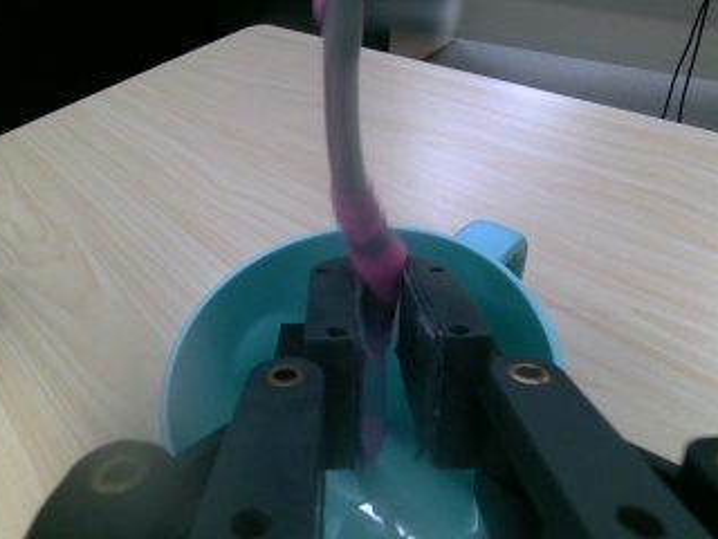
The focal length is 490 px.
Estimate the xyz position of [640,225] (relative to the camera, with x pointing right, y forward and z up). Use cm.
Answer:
(15.4, 27.4, 2.4)

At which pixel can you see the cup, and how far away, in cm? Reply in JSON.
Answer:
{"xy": [229, 326], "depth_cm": 13.1}

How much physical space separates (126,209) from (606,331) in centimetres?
30.5

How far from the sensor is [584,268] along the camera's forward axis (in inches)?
10.05

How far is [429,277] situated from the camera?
96 mm

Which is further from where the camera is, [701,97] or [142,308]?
[701,97]

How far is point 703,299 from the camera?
234 mm

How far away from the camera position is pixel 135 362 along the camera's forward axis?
0.781 ft

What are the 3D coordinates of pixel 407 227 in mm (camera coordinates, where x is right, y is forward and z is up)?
(13, 134, 11)

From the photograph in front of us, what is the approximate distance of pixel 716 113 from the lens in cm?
147.1

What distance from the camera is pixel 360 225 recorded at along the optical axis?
3.77 inches

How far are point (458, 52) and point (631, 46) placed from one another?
0.93 meters

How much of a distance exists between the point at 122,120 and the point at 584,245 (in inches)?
15.90

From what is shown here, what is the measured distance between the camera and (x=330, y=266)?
104mm

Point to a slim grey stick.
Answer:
[346,124]

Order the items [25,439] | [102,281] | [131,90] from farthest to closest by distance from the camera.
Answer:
[131,90] > [102,281] > [25,439]

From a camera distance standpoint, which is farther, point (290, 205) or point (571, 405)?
point (290, 205)

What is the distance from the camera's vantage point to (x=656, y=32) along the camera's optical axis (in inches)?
48.76

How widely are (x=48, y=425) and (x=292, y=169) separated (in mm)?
218
